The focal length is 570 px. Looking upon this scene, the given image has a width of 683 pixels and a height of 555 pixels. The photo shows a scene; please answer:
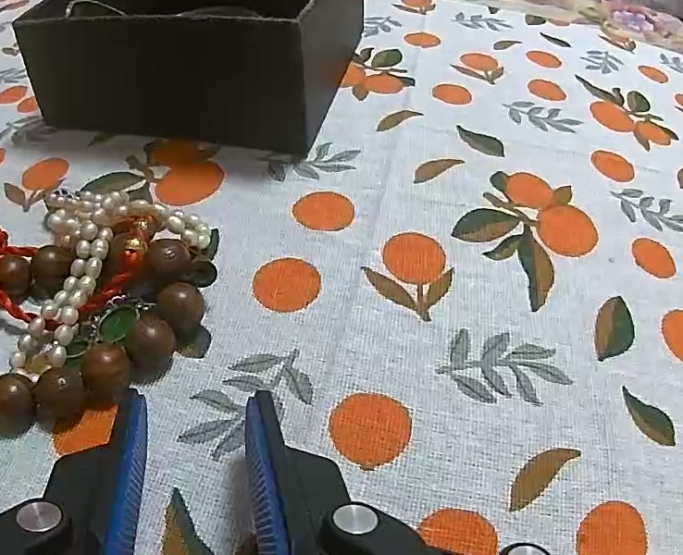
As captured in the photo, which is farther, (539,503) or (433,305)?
(433,305)

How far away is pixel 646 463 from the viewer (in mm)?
134

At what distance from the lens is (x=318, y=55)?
0.687ft

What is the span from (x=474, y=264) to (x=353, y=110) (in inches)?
3.86

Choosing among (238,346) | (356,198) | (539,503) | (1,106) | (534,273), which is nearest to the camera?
(539,503)

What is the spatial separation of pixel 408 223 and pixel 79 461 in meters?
0.135

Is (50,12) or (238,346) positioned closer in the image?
(238,346)

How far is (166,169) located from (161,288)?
7.1cm

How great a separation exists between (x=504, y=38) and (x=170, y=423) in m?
0.282

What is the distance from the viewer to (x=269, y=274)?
17.5cm

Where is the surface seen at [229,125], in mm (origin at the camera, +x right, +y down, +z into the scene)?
(-42, -60, 214)

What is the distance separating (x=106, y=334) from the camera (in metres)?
0.150

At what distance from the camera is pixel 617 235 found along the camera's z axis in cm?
19.3

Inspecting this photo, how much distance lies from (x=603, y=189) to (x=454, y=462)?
134 millimetres

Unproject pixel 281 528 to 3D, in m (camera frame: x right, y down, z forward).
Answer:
(-0.008, 0.039, 0.082)

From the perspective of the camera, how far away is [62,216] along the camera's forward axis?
17.3cm

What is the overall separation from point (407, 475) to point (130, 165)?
0.160 meters

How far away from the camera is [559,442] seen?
5.47 inches

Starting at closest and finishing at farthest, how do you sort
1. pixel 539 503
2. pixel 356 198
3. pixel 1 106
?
1. pixel 539 503
2. pixel 356 198
3. pixel 1 106

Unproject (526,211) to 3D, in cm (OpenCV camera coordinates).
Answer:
(6.8, -2.3, 20.0)

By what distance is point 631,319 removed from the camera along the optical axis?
0.167 metres

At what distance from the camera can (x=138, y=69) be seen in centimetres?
20.2

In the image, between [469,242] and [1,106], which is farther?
[1,106]
